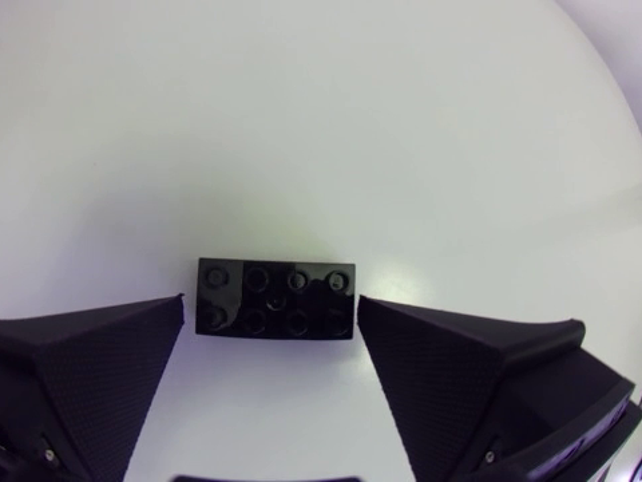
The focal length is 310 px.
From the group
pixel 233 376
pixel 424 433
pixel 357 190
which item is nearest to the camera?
pixel 424 433

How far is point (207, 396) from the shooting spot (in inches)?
4.84

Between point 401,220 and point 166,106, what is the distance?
0.452 ft

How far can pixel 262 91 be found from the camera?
0.147 meters

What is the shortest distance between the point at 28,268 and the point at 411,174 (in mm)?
220

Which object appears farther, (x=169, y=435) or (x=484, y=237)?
(x=484, y=237)

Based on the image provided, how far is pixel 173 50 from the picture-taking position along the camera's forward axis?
0.466ft

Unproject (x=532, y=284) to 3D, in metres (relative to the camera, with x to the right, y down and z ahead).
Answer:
(0.139, 0.029, 0.162)

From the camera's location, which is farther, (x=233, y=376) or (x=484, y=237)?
(x=484, y=237)

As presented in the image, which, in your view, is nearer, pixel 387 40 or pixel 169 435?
pixel 169 435

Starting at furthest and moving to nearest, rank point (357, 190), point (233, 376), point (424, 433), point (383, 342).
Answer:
point (357, 190) → point (233, 376) → point (383, 342) → point (424, 433)

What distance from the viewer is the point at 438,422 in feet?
0.216

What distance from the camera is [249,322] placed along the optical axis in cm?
11.4

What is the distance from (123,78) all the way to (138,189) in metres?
0.077

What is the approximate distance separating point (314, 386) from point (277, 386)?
1.8 centimetres

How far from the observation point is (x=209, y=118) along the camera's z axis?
14.0cm

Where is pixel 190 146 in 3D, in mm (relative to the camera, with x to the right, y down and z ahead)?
(-64, -47, 136)

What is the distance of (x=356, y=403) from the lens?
0.442 feet

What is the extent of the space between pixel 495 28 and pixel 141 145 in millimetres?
304

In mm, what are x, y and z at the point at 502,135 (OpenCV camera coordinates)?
(126, -68, 172)

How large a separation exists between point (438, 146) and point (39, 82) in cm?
27.3

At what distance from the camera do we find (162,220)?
0.426ft

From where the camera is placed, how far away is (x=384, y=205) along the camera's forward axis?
0.149m
